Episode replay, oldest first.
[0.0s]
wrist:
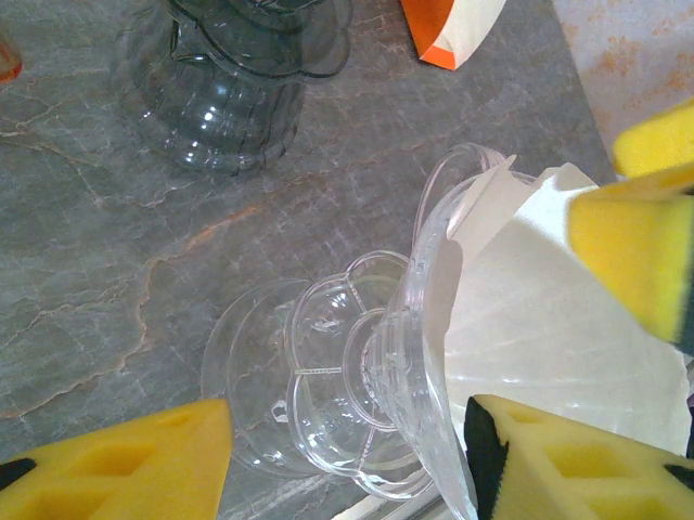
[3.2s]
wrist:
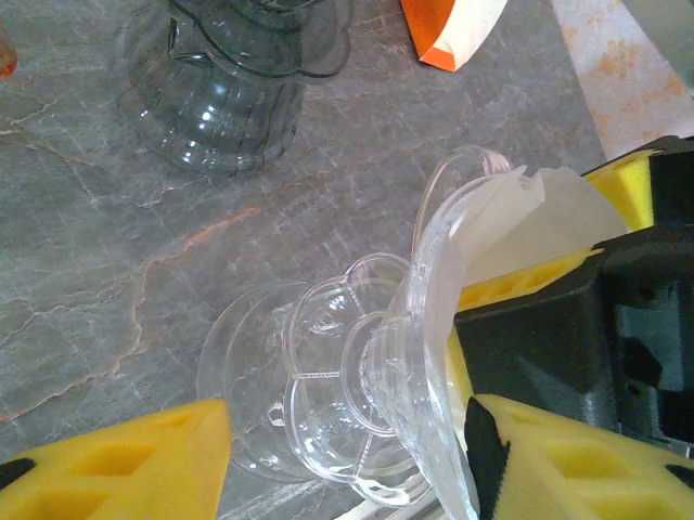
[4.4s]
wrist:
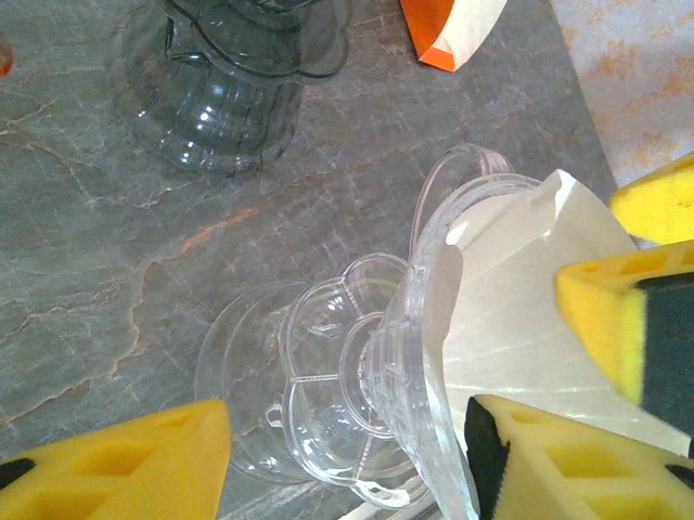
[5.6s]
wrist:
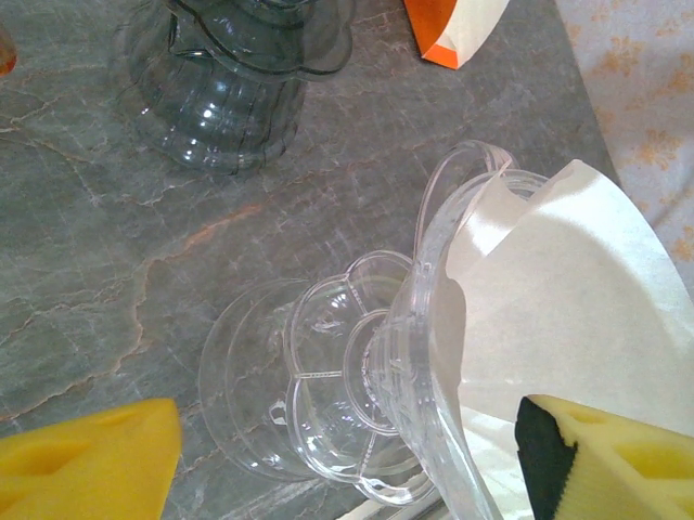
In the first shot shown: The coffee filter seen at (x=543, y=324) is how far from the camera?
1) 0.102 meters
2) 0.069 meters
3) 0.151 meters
3)
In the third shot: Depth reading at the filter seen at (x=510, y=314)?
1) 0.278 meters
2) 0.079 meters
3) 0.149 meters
3)
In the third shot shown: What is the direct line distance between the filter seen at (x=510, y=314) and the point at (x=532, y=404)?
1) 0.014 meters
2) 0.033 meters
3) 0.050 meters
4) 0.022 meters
2)
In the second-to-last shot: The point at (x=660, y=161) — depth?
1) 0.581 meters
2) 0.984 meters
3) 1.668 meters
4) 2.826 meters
1)
